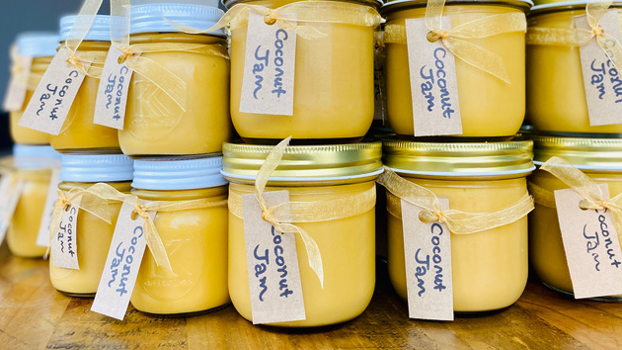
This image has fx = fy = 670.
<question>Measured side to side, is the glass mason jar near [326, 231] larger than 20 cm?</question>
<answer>no</answer>
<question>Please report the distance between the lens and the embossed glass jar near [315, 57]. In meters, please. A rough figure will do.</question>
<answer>roughly 0.36 m</answer>
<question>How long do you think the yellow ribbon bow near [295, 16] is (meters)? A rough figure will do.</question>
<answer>roughly 0.11 m</answer>
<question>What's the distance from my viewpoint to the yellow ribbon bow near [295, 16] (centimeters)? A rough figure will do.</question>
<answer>roughly 36 cm</answer>
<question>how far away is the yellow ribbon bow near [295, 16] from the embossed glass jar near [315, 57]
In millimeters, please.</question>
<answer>roughly 25 mm</answer>
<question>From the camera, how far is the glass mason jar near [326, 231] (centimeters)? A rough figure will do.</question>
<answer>roughly 35 cm</answer>
